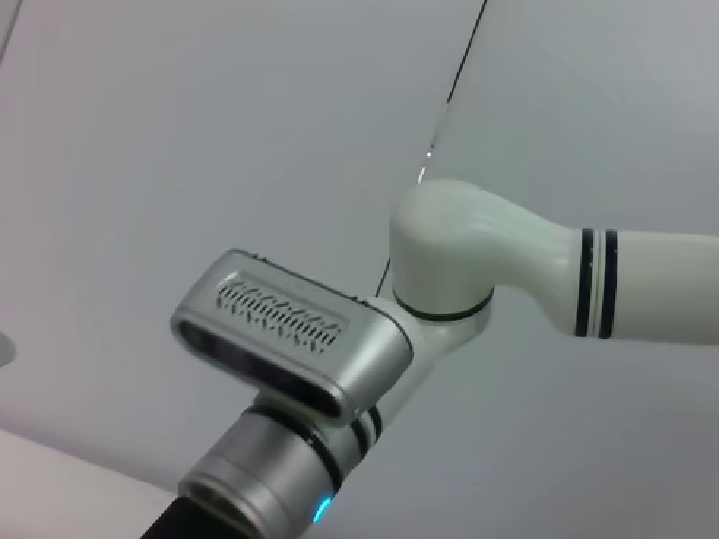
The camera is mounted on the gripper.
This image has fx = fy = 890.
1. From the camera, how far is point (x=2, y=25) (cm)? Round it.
76
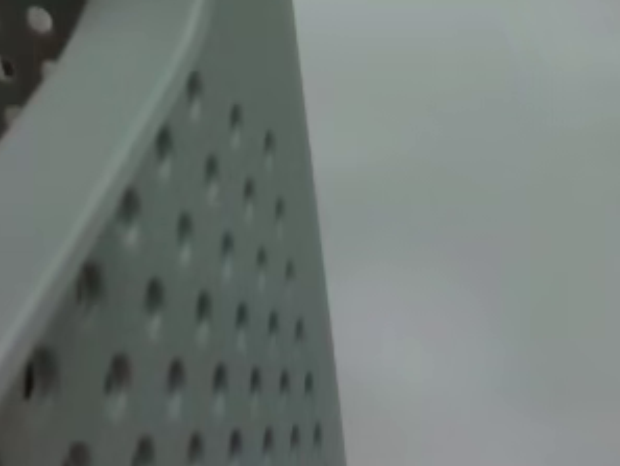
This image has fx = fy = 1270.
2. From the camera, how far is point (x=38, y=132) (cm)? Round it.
9
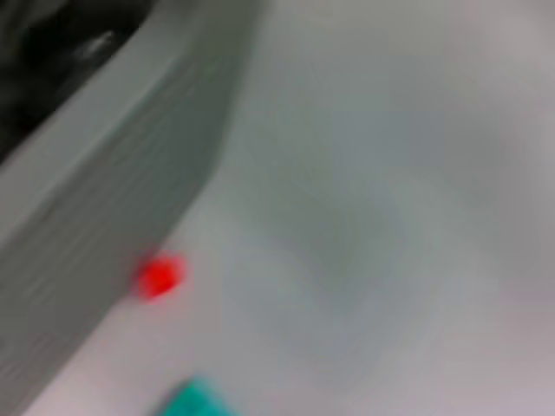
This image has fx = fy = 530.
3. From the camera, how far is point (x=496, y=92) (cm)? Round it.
32
